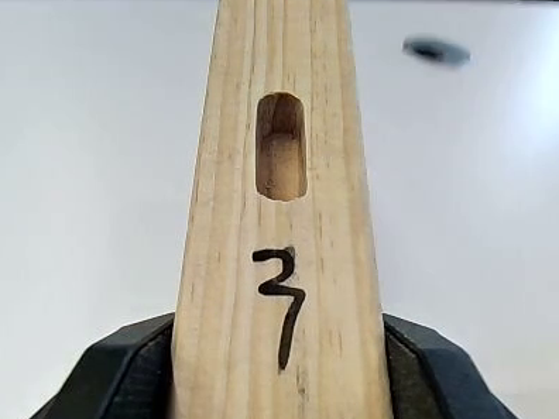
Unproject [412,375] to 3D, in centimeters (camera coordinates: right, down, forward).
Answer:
(2.2, 2.7, 6.6)

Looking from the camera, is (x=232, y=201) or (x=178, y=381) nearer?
(x=178, y=381)

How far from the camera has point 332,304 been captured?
0.081m

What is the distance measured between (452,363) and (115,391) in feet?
0.171

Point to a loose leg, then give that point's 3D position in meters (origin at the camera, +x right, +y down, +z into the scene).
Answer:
[288, 274], at (0.002, 0.013, 0.086)

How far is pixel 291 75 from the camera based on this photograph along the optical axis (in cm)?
12.3

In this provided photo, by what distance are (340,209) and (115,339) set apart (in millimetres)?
53

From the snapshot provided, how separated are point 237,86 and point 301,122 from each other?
20 millimetres

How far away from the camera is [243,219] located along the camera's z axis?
9.5 cm

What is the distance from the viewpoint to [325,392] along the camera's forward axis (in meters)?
0.070

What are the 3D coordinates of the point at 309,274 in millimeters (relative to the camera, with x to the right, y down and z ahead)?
(6, 13, 86)

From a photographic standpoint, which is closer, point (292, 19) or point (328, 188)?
point (328, 188)

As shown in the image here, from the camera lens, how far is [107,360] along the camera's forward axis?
0.066 meters

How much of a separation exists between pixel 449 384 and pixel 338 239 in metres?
0.039

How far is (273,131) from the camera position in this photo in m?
0.120

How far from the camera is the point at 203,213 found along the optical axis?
0.096 m

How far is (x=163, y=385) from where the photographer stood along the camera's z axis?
75mm
